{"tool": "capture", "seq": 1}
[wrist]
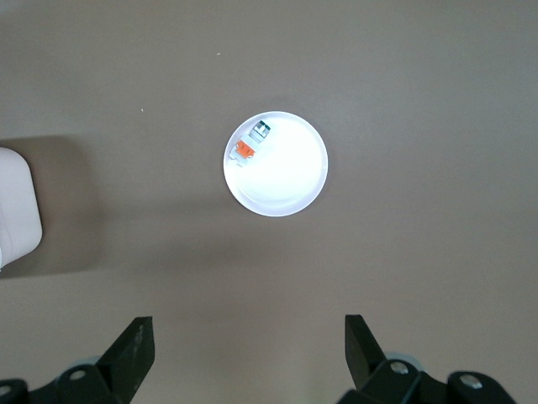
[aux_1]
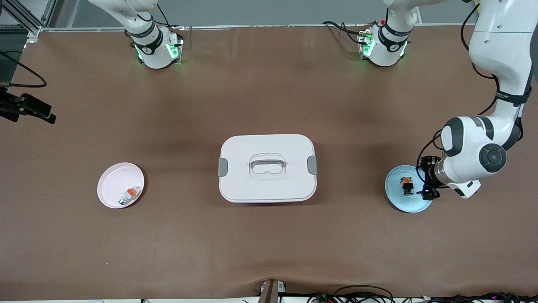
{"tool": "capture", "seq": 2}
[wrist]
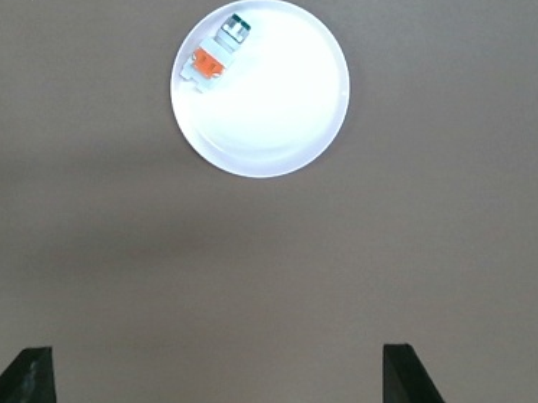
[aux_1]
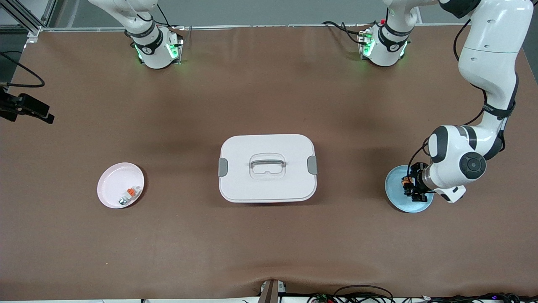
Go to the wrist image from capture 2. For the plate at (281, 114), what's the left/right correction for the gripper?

With respect to the gripper tips, the lateral displacement of the plate at (281, 114) is 4.3 cm right.

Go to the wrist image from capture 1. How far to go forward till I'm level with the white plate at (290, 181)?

The gripper's remaining advance to be level with the white plate at (290, 181) is 43.8 cm.

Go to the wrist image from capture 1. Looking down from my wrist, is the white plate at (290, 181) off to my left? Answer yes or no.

No.

